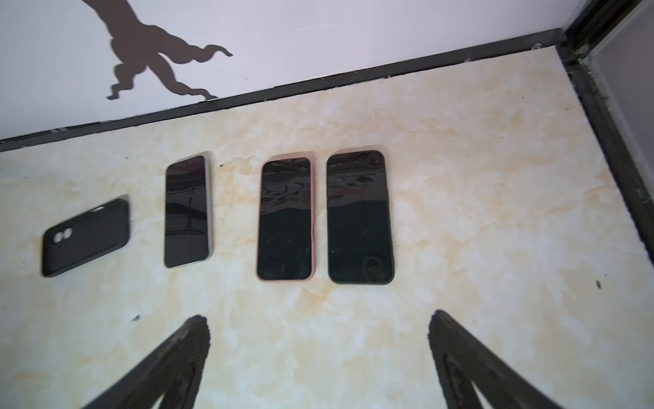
As seen in the picture, which way should the gripper move horizontally to make room between itself and the dark phone case at (100,227)?
A: left
B: right
B
From the black phone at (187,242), is the gripper toward the right or left edge of the image?
A: right
B: left
A
moving the gripper 0.3 metres forward: do the fingertips end up short of the black phone?
A: No
B: Yes
A
